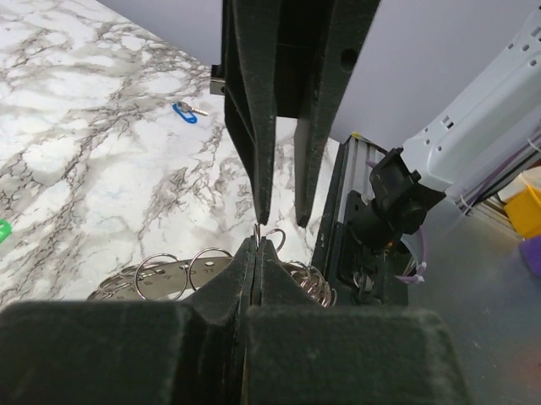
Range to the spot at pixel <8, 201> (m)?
0.317 m
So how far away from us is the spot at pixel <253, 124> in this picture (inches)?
6.0 in
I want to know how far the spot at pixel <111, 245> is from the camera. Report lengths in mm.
334 mm
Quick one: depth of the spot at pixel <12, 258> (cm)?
28.7 cm
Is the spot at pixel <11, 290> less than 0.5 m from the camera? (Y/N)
Y
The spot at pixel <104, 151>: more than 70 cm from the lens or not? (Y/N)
N
